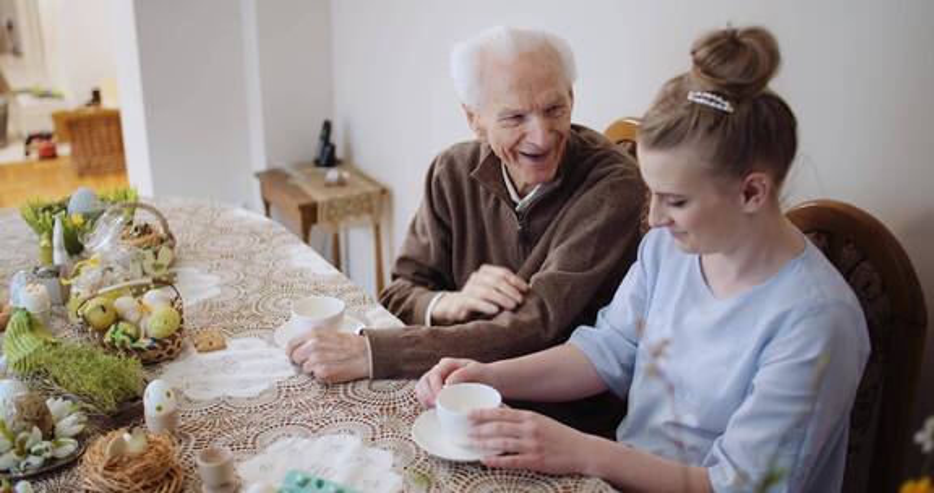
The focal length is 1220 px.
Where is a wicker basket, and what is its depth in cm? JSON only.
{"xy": [159, 344], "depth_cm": 191.5}
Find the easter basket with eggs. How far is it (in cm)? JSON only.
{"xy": [137, 320], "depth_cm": 194.9}
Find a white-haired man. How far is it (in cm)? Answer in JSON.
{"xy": [503, 222], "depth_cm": 224.8}
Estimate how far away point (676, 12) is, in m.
2.27
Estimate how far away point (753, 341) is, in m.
1.70
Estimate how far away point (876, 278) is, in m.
1.81
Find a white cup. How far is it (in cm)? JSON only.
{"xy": [462, 406], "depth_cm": 172.7}
